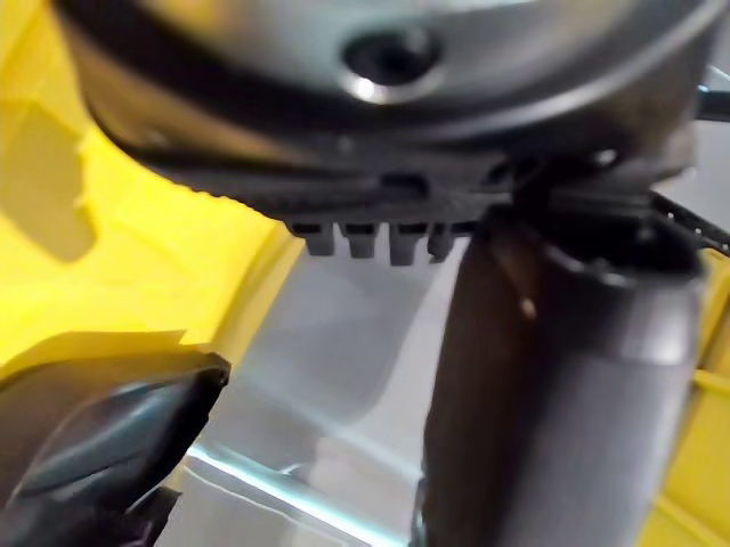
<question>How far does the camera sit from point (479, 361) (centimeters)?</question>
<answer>5.6 cm.</answer>
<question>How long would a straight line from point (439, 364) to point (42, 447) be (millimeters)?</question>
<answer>176 mm.</answer>
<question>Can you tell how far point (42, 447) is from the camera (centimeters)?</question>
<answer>13.9 cm.</answer>
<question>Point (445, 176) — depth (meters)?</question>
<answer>0.057 m.</answer>
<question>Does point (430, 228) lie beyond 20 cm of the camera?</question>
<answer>No.</answer>
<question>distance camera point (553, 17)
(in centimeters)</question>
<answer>4.3 cm.</answer>
